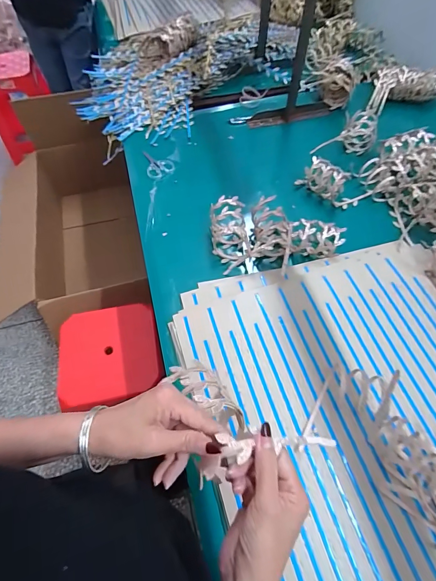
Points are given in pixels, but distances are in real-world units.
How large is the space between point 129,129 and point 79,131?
28.90 inches

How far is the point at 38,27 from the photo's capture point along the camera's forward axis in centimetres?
132.4

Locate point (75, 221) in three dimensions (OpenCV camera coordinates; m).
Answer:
(-0.742, -0.362, 1.694)

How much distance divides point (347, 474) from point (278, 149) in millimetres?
748

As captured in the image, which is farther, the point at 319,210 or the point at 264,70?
the point at 264,70

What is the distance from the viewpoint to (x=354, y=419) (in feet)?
1.611

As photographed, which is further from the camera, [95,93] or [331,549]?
[95,93]

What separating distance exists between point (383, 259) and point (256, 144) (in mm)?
459

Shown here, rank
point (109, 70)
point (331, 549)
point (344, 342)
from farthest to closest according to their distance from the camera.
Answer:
point (109, 70) → point (344, 342) → point (331, 549)

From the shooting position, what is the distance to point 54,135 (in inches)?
58.30

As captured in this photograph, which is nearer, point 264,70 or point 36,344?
point 264,70

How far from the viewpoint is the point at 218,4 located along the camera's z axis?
1.191 m

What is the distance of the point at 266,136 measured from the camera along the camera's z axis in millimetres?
893

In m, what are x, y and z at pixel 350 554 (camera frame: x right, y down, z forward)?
(0.170, 0.339, 0.416)

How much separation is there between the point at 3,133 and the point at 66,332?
1.402 m

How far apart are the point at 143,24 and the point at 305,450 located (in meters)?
1.455

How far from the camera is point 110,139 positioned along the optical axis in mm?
924

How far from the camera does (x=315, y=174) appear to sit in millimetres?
748

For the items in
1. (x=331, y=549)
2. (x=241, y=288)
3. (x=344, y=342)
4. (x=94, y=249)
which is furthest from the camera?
(x=94, y=249)

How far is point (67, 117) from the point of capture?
1.397m

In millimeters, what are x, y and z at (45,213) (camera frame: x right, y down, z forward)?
(-884, -396, 1662)

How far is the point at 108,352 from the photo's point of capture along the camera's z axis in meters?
0.888

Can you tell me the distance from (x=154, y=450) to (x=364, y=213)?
27.32 inches
